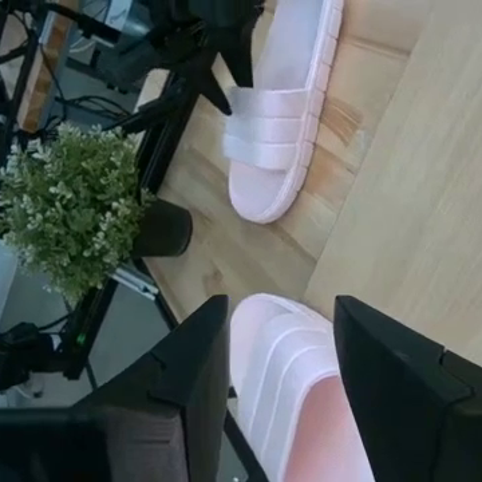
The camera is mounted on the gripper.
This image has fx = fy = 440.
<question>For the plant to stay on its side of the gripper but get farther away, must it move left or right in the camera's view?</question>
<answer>left</answer>
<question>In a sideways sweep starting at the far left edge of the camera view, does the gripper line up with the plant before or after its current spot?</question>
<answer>before</answer>
